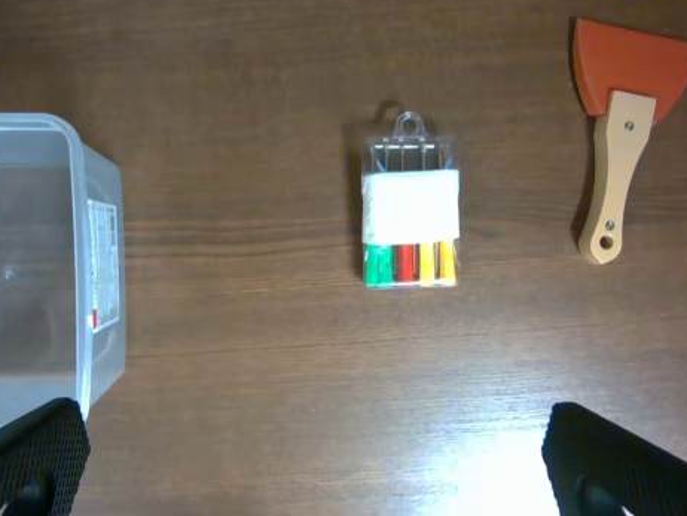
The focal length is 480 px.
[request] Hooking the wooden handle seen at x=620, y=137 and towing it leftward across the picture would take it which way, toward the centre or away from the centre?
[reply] toward the centre
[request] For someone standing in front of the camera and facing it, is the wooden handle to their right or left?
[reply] left
